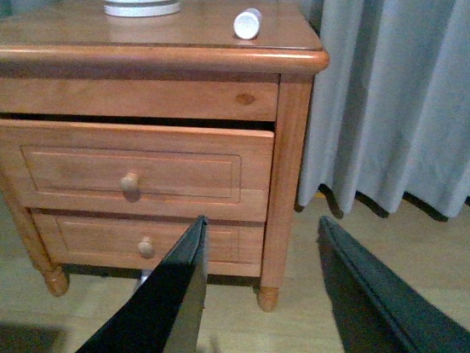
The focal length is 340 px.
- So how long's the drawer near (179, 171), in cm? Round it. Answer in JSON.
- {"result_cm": 40}
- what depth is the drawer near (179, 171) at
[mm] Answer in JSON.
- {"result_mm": 468}
